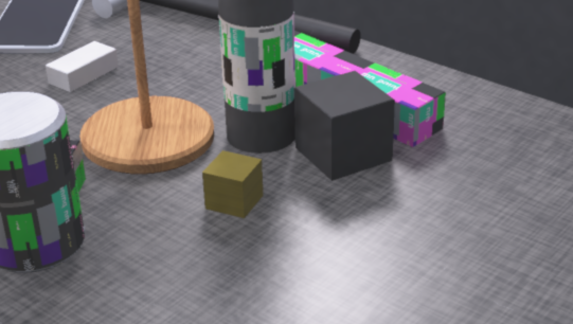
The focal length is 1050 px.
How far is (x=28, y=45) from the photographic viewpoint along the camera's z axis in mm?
1050

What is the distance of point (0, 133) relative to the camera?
70.5cm

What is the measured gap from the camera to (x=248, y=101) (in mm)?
861

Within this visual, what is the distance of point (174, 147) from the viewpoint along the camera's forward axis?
2.855ft

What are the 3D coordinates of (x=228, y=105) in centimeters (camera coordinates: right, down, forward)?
(-4.8, -4.7, 87.9)

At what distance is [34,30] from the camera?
3.538ft

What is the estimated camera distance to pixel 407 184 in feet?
2.761

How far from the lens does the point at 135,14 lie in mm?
841

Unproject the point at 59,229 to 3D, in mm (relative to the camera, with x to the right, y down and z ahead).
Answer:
(-159, 47, 746)

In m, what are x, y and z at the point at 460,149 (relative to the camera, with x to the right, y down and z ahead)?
(0.147, -0.010, 0.885)

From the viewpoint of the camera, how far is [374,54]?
103.8 centimetres

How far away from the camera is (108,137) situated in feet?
2.909
